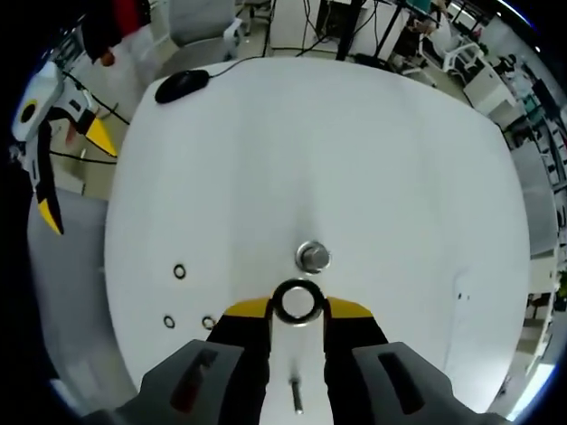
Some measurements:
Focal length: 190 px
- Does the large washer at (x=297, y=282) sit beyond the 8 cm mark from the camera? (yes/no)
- Yes
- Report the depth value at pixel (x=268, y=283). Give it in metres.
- Roughly 0.202 m
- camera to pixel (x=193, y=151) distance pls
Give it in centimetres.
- Roughly 23.9 cm
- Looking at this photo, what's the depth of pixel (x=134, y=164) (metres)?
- Roughly 0.235 m
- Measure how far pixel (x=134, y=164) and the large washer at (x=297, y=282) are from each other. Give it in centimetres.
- Roughly 30.4 cm
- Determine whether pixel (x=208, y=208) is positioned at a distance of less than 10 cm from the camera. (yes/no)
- No
